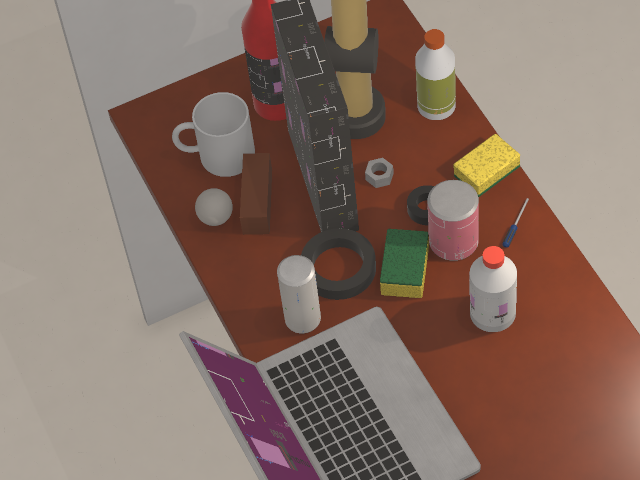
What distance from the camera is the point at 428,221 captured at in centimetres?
270.9

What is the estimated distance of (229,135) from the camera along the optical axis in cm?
277.8

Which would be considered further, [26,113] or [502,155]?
[26,113]

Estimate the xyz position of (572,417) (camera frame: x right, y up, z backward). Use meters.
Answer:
(0.353, -0.248, -2.579)

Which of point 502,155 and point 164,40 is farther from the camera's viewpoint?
point 164,40

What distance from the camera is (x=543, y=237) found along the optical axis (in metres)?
2.754

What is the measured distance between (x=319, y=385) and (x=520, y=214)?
416mm

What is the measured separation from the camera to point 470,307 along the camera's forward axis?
266.2 cm

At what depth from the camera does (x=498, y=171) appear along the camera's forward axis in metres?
2.791

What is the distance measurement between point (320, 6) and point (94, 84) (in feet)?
1.382

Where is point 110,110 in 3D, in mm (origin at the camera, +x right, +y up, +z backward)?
(-335, 207, -2951)

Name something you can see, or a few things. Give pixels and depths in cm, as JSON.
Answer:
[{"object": "nut", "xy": [379, 178], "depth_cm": 281.2}, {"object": "ball", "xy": [213, 207], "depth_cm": 276.5}]

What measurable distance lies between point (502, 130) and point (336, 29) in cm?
125.2

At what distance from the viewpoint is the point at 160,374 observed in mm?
3634

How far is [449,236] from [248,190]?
0.321 meters

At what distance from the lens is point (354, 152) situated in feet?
9.412

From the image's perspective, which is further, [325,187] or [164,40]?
[164,40]

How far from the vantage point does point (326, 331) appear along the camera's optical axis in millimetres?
2674
